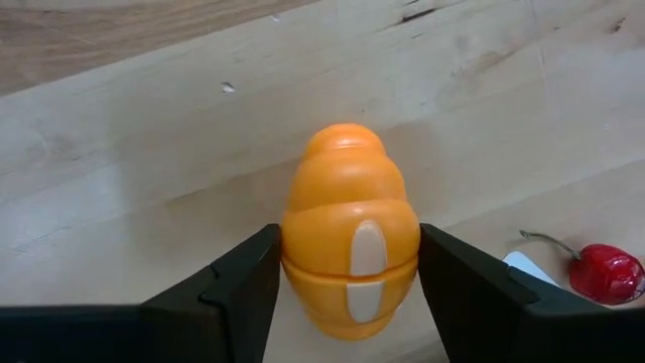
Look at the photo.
Is the orange ribbed toy vegetable at pixel (350, 242) at a distance of less than 4 centimetres from the tips of the gripper fingers? Reply YES or NO.
Answer:
YES
